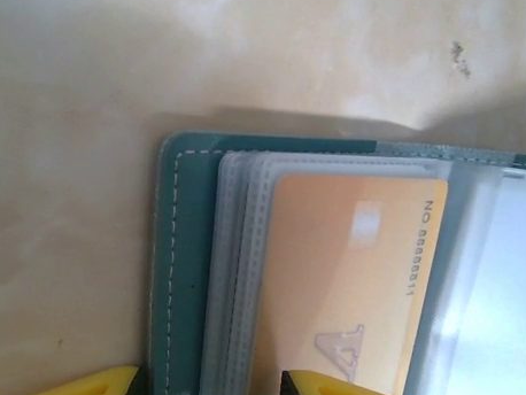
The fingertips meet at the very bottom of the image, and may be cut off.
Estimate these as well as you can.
Which gripper-frame move puts the fingers right at the tan card seen at (350, 238)? Roughly is fine. Write numbers in words.
Answer:
Right: three centimetres / up: three centimetres / forward: two centimetres
